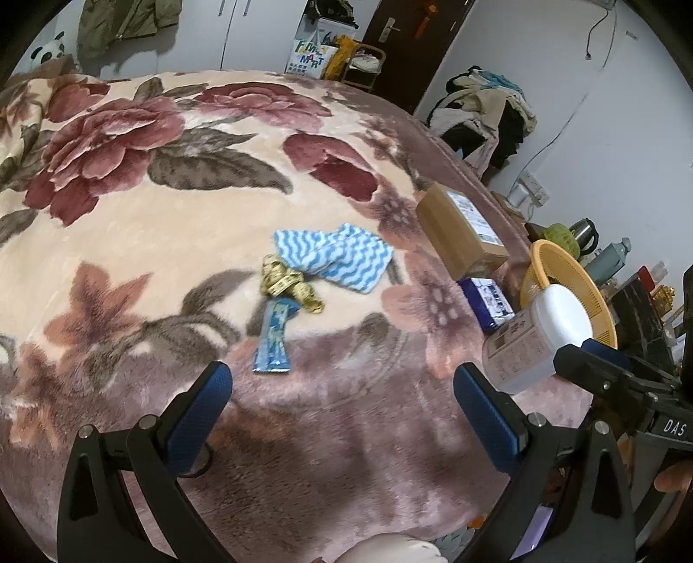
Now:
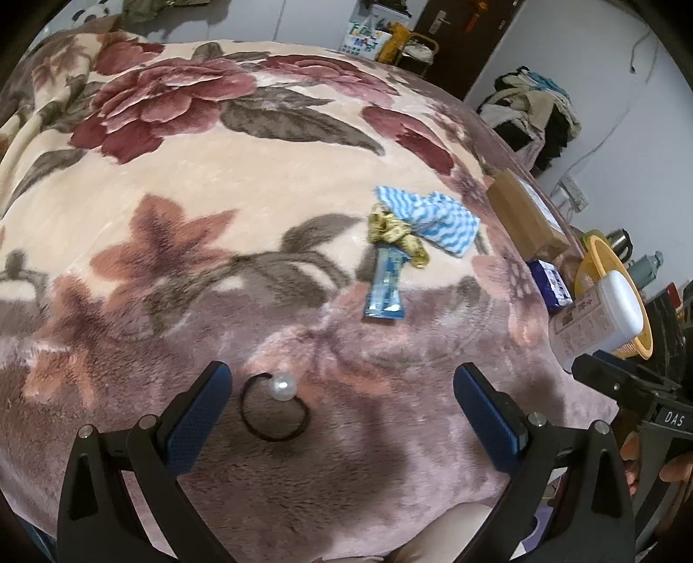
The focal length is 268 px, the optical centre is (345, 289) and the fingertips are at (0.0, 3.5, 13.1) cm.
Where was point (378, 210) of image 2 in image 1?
[266, 263]
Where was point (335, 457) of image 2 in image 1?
[232, 493]
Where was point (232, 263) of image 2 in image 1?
[142, 329]
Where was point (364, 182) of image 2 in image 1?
[266, 229]
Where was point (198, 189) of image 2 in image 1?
[122, 253]
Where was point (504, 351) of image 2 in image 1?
[418, 386]
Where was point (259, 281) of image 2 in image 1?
[163, 344]
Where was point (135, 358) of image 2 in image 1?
[83, 411]
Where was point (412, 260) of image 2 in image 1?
[305, 307]
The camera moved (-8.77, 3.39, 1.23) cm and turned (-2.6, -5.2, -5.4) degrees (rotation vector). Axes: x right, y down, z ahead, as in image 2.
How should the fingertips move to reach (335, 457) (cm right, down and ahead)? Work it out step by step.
Same point in image 1: (232, 493)
Lens distortion: too large to triangulate
Depth ≈ 16.6 cm
Right of the camera ≈ -0.7 cm
Down from the camera ≈ 12.2 cm
From the fingertips = (right, down, depth) − fingertips = (-0.7, 12.2, 16.6) − (0.0, 3.5, 13.1) = (-0.7, 8.7, 3.5) cm
Would the fingertips close on that exact spot? no
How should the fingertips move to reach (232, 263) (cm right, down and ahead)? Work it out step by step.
Same point in image 1: (142, 329)
Lens distortion: too large to triangulate
Depth ≈ 21.4 cm
Right of the camera ≈ -9.7 cm
Down from the camera ≈ -2.3 cm
From the fingertips = (right, down, depth) − fingertips = (-9.7, -2.3, 21.4) − (0.0, 3.5, 13.1) = (-9.7, -5.8, 8.3) cm
Would the fingertips close on that exact spot? no
